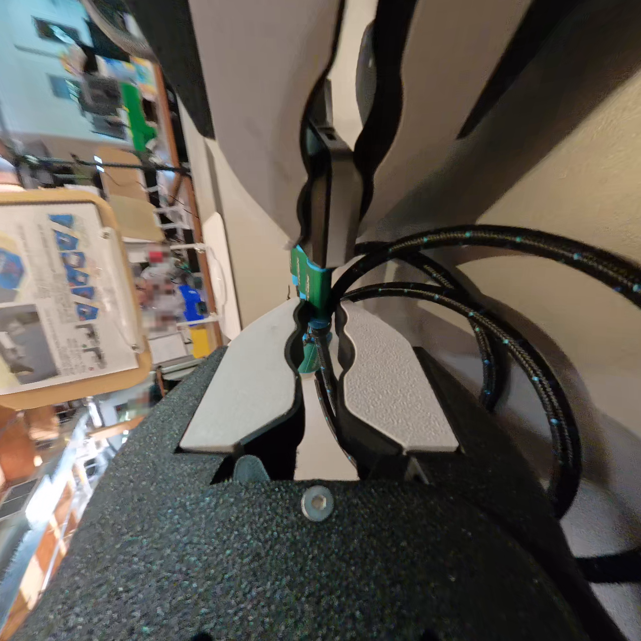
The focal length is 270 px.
The spot at (30, 554) and the spot at (370, 259): distance?
A: 4788 mm B: 2832 mm C: 8093 mm
-> A
Find how much deeper the spot at (370, 259) is than the spot at (307, 104) in this image.
A: 5 mm B: 51 mm C: 23 mm D: 11 mm
-> B
Measure the spot at (524, 64) to the spot at (245, 251), straight line.
A: 339 mm B: 193 mm
-> A
Estimate the distance from the camera to the spot at (245, 251).
A: 77 mm B: 168 mm C: 367 mm
-> C
How far does the spot at (166, 445) sit from the spot at (307, 104)?
A: 87 mm B: 131 mm
-> A
